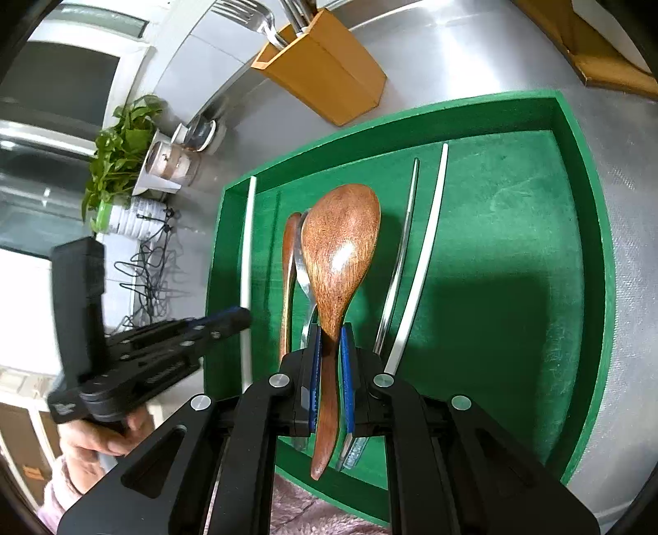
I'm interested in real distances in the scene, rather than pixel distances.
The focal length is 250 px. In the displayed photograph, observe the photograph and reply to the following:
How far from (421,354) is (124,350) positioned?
192 mm

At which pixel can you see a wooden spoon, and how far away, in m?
(339, 251), 0.109 m

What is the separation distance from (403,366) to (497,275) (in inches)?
3.08

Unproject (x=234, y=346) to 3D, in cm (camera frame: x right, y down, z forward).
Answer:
(-10.6, 8.5, 26.0)

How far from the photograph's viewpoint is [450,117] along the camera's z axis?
0.122 m

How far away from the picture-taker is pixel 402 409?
6.2 centimetres

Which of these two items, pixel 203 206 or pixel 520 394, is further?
pixel 203 206

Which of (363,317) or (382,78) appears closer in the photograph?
(363,317)

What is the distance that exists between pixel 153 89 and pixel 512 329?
2.286 ft

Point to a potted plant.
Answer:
(119, 152)

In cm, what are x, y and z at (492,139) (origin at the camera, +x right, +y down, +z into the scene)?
(10.7, -8.5, 12.3)

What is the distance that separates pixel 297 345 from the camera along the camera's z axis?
0.202 meters

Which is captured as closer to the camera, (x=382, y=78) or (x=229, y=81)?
(x=382, y=78)

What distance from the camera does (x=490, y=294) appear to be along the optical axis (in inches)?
4.68

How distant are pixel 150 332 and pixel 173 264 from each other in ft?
1.214

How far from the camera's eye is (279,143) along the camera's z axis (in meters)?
0.287

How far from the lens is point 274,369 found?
0.214 m

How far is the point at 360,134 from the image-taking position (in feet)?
0.516

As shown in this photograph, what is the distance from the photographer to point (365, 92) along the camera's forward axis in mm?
185
